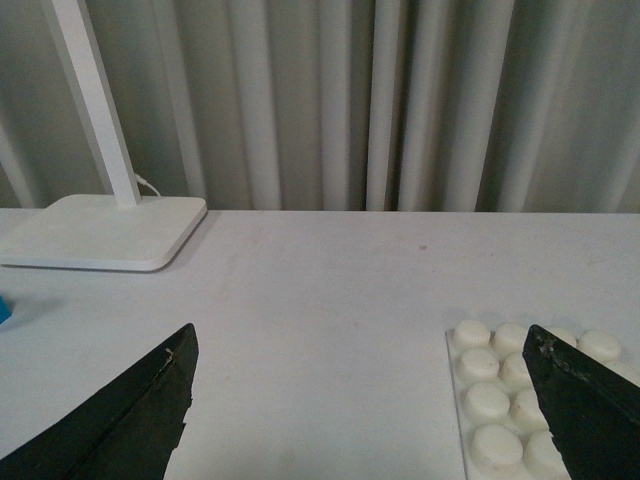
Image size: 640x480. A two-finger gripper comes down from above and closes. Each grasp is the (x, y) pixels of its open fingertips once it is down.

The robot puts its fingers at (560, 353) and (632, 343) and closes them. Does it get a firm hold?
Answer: Yes

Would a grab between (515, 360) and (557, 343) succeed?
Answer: No

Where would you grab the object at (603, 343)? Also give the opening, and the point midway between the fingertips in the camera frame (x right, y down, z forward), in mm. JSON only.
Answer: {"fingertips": [[573, 358], [620, 338]], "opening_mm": 53, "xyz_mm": [223, 83, 317]}

